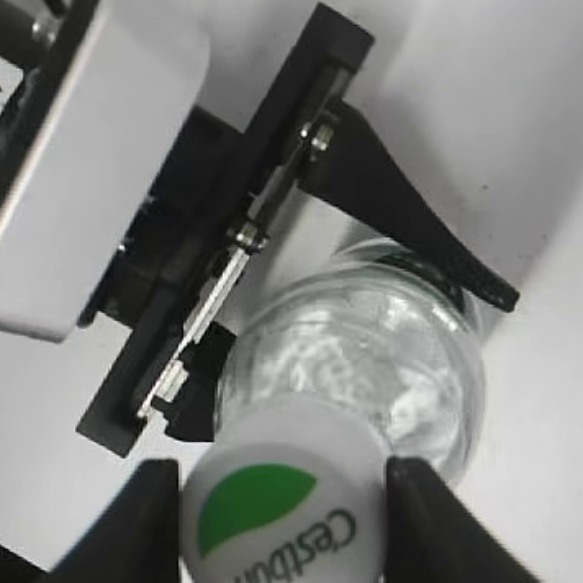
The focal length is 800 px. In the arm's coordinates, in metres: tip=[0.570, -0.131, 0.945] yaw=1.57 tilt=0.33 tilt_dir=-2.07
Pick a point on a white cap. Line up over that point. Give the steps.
White cap: at (284, 529)
Going straight down, the gripper lands at: (286, 524)
Gap right in the picture: about 0.003 m
Gap up in the picture: about 0.006 m
Picture right, in the arm's axes = (cos(yaw), sin(yaw)) = (cos(1.57), sin(1.57)) = (0.001, 1.000)
Picture up, in the arm's axes = (-sin(yaw), cos(yaw)) = (-1.000, 0.001)
Move = gap right * picture right + gap up * picture up = 0.003 * (0.001, 1.000) + 0.006 * (-1.000, 0.001) = (-0.006, 0.003) m
Target = tip + move = (0.570, -0.131) + (-0.006, 0.003) = (0.564, -0.128) m
Length of the move = sqrt((-0.006)^2 + 0.003^2) = 0.007 m
Lined up before the move (within 0.02 m)? 0.007 < 0.02, so yes
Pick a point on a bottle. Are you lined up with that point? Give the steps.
Bottle: at (357, 369)
Going straight down, the gripper lands at: (286, 524)
Gap right in the picture: about 0.004 m
Gap up in the picture: about 0.016 m
Picture right, in the arm's axes = (cos(yaw), sin(yaw)) = (cos(1.57), sin(1.57)) = (0.001, 1.000)
Picture up, in the arm's axes = (-sin(yaw), cos(yaw)) = (-1.000, 0.001)
Move = gap right * picture right + gap up * picture up = 0.004 * (0.001, 1.000) + 0.016 * (-1.000, 0.001) = (-0.016, 0.004) m
Target = tip + move = (0.570, -0.131) + (-0.016, 0.004) = (0.554, -0.127) m
Length of the move = sqrt((-0.016)^2 + 0.004^2) = 0.016 m
Lined up (within 0.02 m)? 0.016 < 0.02, so yes
